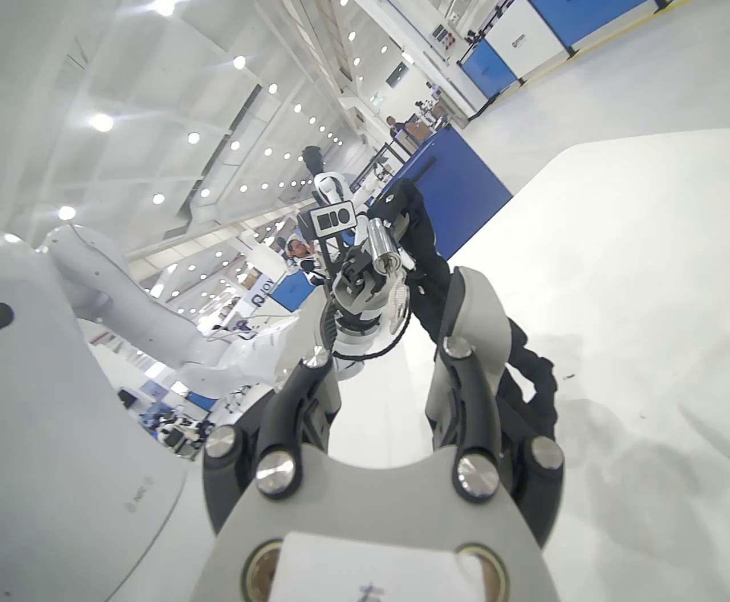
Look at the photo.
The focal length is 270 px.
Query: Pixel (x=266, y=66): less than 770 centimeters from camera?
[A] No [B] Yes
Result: [B] Yes
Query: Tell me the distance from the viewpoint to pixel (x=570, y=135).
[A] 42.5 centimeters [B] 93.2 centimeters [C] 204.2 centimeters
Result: [C] 204.2 centimeters
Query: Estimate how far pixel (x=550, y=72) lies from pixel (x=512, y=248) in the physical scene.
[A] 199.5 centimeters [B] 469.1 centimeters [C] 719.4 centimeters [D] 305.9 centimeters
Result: [B] 469.1 centimeters
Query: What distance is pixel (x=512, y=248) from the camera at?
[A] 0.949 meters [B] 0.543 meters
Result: [B] 0.543 meters
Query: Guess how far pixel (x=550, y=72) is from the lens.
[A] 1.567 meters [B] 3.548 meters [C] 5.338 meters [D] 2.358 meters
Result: [B] 3.548 meters
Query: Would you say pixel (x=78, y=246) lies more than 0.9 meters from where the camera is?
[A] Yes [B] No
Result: [B] No
